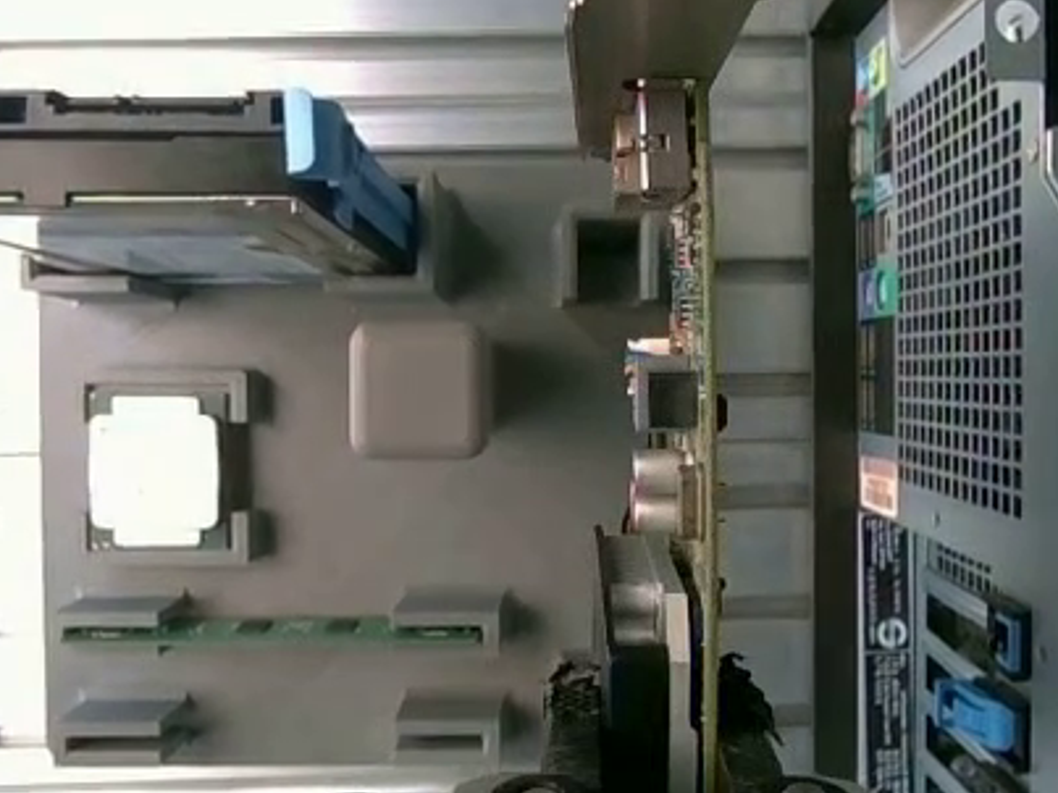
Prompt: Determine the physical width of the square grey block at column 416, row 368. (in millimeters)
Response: About 29 mm across.

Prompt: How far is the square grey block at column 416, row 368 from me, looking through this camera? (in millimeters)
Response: It's 217 mm away.

